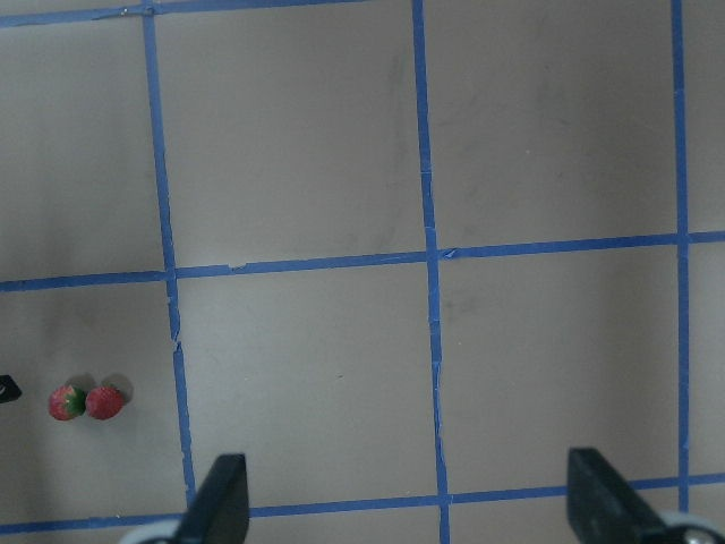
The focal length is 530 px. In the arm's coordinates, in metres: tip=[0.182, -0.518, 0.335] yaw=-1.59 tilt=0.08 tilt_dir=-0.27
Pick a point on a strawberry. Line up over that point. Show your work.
Strawberry: pixel (66, 402)
Spot straight below the gripper: (374, 327)
Offset right in the image ~ -0.278 m
Offset up in the image ~ -0.057 m
Image right, in the arm's axes = (cos(yaw), sin(yaw)) = (cos(-1.59), sin(-1.59)) = (-0.019, -1.000)
Image up, in the arm's axes = (-sin(yaw), cos(yaw)) = (1.000, -0.019)
Move = offset right * image right + offset up * image up = -0.278 * (-0.019, -1.000) + (-0.057) * (1.000, -0.019) = (-0.052, 0.279) m
New position = tip + move = (0.182, -0.518) + (-0.052, 0.279) = (0.130, -0.239) m
Length of the move = sqrt((-0.052)**2 + 0.279**2) = 0.284 m
Lined up already (within 0.02 m)? 0.284 >= 0.02, so no
